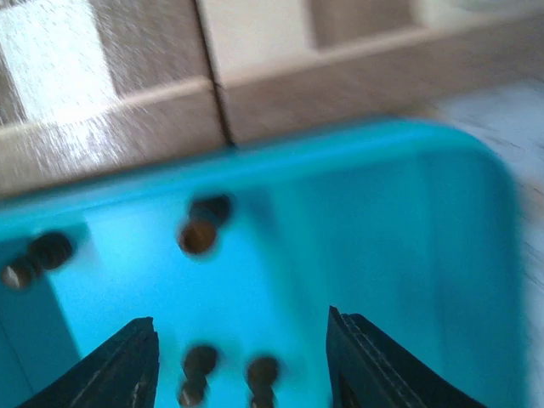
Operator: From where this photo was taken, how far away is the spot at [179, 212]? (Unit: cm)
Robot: ~13.9 centimeters
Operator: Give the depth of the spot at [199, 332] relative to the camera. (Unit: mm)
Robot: ~154 millimeters
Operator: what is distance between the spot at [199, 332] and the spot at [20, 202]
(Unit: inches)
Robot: ~3.4 inches
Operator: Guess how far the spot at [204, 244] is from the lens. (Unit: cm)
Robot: ~11.1 centimeters
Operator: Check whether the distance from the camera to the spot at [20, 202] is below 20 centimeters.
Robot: Yes
